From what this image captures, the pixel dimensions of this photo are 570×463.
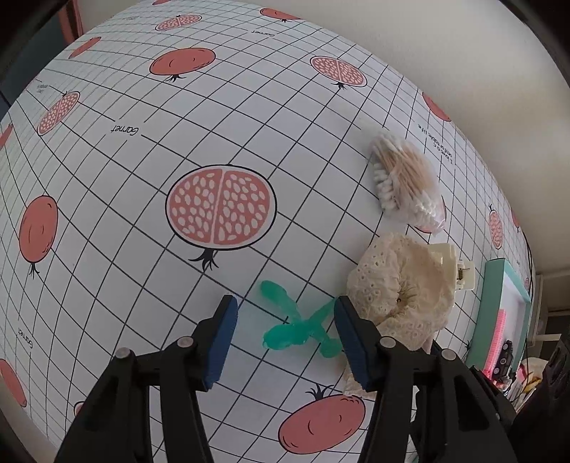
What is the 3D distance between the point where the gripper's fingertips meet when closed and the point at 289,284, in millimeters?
13

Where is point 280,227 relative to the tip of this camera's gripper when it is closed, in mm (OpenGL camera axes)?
(-2, 46, -12)

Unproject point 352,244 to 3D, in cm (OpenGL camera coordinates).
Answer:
(5.0, 0.0, -15.3)

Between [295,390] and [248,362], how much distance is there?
0.130ft

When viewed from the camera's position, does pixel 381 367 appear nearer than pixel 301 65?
Yes

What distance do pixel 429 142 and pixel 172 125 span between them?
10.87 inches

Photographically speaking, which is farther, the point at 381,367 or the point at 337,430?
the point at 337,430

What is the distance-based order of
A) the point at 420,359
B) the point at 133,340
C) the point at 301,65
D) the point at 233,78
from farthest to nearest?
the point at 301,65
the point at 233,78
the point at 133,340
the point at 420,359

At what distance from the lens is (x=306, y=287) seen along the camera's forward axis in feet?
0.459

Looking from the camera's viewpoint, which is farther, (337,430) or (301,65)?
(301,65)

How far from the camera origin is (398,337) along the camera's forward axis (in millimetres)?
106

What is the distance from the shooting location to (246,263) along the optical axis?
134 millimetres

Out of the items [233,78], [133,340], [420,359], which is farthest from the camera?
[233,78]

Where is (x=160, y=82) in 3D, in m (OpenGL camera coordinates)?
(-0.118, 0.157, -0.141)

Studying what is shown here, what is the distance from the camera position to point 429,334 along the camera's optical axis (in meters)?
0.105

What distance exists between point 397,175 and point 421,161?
0.108 feet

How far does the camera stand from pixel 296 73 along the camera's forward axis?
0.574ft

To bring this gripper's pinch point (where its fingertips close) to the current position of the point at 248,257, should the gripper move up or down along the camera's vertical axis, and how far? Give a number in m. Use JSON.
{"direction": "up", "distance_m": 0.027}

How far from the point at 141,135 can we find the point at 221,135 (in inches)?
2.68

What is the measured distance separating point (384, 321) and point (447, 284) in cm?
5.2

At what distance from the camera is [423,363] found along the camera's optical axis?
0.200 ft

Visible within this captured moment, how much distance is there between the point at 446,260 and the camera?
122 millimetres

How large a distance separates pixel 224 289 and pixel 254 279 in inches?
0.76

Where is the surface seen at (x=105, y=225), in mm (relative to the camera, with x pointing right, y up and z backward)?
(-124, 14, -115)

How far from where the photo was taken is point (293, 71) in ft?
0.572

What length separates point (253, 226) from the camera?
0.139 meters

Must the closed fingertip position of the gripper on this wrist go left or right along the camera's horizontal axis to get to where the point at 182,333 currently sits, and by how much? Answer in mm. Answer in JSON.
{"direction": "left", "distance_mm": 63}
